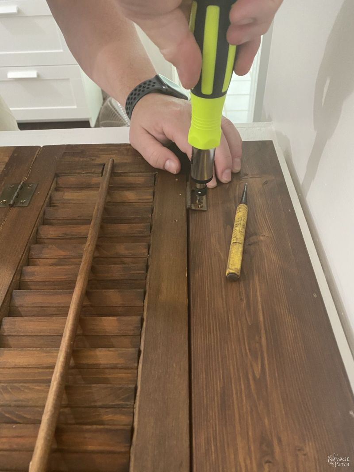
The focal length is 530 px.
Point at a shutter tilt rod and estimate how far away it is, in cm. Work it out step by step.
Position in the image: (69, 335)
Endpoints: (36, 470), (111, 159)
Size in pixels = sqrt((111 - 36)^2 + (470 - 159)^2) = 320 px
Real size: about 23.7 cm
Depth = focal length * real size / size in pixels = 530 * 23.7 / 320 = 39.3 cm
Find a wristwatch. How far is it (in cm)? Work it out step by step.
Position in the image: (153, 87)
Endpoints: (126, 99), (178, 85)
Size in pixels = sqrt((178 - 126)^2 + (99 - 85)^2) = 54 px
Real size: about 6.2 cm
Depth = focal length * real size / size in pixels = 530 * 6.2 / 54 = 60.9 cm
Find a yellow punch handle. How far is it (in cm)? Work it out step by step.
Position in the image: (237, 243)
Endpoints: (232, 279), (243, 203)
Size in pixels = sqrt((243 - 232)^2 + (279 - 203)^2) = 77 px
Real size: about 6.8 cm
Depth = focal length * real size / size in pixels = 530 * 6.8 / 77 = 46.8 cm
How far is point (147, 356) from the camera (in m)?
0.407
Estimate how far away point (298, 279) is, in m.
0.457
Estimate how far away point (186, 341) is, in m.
0.416
